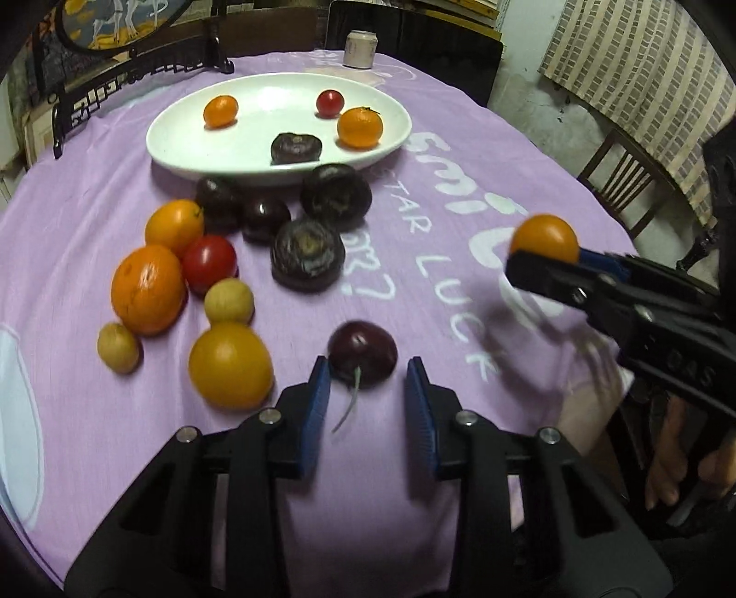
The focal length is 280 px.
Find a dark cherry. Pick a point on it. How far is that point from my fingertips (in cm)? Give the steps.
Where the fingertips would meet: pixel (367, 366), depth ≈ 13.1 cm
Dark cherry: pixel (363, 352), depth ≈ 11.1 cm
Ahead = object depth - fingertip depth = 11.1 - 13.1 = -2.0 cm
Right of the fingertips ≈ -0.2 cm
Down from the fingertips ≈ -1.1 cm
Total distance = √(ahead² + right² + down²) = √((-2.0)² + (-0.2)² + (-1.1)²) = 2.3 cm
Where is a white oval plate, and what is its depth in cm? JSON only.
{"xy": [183, 152], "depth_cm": 18.9}
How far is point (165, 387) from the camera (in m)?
0.103
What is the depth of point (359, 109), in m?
0.206
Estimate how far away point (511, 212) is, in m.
0.226
